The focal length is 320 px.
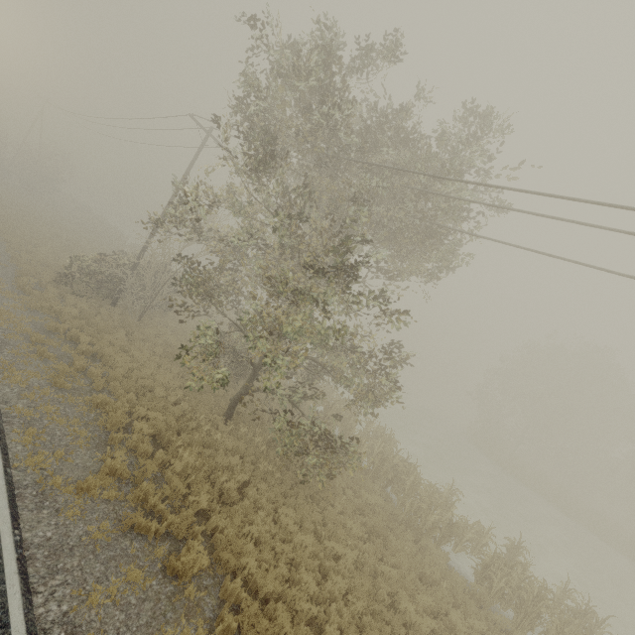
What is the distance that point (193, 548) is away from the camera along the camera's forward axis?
24.1 ft

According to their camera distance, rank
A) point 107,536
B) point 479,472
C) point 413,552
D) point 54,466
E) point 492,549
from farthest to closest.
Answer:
point 479,472
point 492,549
point 413,552
point 54,466
point 107,536

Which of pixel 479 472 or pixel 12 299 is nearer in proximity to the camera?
pixel 12 299

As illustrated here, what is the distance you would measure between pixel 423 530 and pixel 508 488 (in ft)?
66.1

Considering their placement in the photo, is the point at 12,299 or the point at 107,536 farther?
the point at 12,299

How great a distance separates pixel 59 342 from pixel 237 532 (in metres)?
10.4

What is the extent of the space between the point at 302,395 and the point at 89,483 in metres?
6.87

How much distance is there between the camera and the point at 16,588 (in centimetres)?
520

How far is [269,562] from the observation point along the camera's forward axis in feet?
26.9

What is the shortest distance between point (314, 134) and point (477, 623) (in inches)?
611

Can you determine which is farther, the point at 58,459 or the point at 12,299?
the point at 12,299

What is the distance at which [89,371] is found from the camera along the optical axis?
11812 mm

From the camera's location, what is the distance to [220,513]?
8852mm

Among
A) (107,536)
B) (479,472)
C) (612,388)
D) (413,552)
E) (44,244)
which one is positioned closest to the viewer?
(107,536)

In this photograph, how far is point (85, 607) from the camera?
18.2ft

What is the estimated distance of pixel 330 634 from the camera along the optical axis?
7.18 meters

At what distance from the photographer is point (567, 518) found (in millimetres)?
27141

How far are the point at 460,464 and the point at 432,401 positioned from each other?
27985 millimetres

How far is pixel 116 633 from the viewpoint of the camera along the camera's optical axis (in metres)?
5.43
